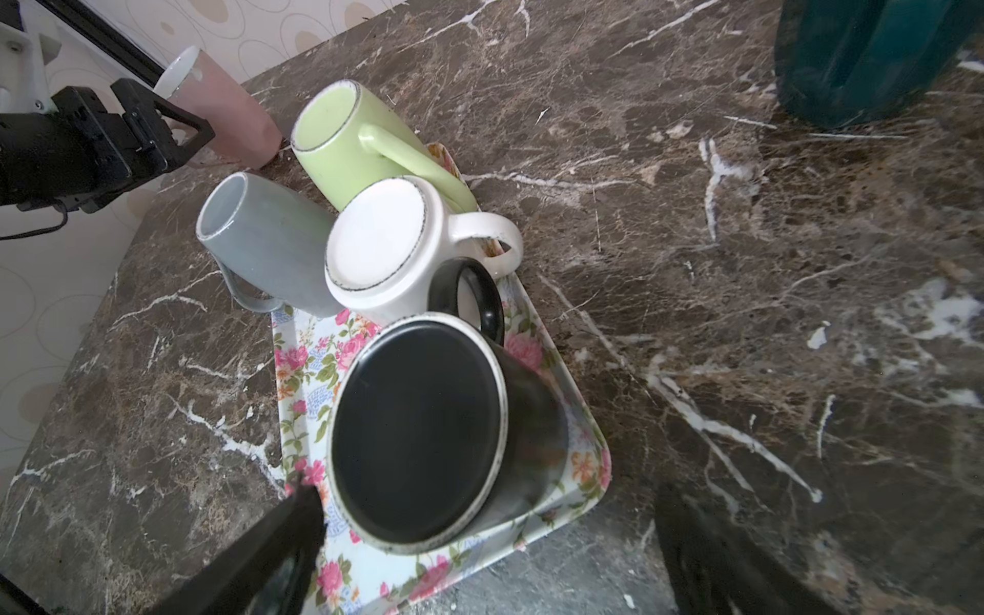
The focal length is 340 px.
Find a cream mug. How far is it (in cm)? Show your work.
Location: (397, 231)
Edge pixels: (326, 279), (478, 212)
Size in pixels = sqrt((478 - 326)**2 + (279 - 212)**2) = 166 px
Real size ~ 9.3 cm
Distance from the camera = focal length * real size / size in pixels = 340 * 9.3 / 166 = 19.0 cm
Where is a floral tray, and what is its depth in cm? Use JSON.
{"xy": [367, 581], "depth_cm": 21.2}
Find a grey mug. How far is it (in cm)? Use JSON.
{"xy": [261, 229], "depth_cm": 23.2}
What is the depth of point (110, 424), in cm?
39.9
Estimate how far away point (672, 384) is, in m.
0.185
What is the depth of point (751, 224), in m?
0.196
